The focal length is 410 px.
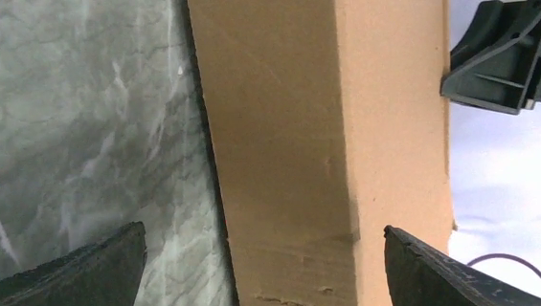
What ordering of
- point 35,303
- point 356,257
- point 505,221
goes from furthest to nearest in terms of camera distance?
point 505,221 > point 356,257 > point 35,303

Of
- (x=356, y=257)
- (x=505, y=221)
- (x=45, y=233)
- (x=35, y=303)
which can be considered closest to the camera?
(x=35, y=303)

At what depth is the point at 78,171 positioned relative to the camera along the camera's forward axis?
0.133 m

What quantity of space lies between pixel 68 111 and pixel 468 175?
682 mm

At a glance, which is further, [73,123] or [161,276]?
[161,276]

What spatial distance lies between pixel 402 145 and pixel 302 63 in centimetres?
12.1

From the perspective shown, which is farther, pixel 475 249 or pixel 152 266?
pixel 475 249

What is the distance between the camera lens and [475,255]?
2.376 ft

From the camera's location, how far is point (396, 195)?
226 millimetres

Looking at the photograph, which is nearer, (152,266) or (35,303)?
(35,303)

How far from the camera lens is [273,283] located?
0.578ft

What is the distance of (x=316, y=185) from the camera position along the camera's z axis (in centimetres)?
15.3

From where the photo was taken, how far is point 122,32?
148 mm

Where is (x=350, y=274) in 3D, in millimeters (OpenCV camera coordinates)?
(31, 47, 156)

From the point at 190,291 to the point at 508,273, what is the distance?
2.345 feet

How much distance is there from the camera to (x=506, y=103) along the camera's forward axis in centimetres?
37.0

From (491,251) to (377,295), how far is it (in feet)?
2.105

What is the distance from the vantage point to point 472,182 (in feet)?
2.248

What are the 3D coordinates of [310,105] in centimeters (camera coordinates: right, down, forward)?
(1.4, -1.6, 14.5)

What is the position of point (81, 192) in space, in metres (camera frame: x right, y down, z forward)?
(-0.061, 0.013, 0.134)

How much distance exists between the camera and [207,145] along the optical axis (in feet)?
0.610

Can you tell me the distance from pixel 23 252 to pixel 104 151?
0.040m

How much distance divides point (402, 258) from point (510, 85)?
31.3 centimetres
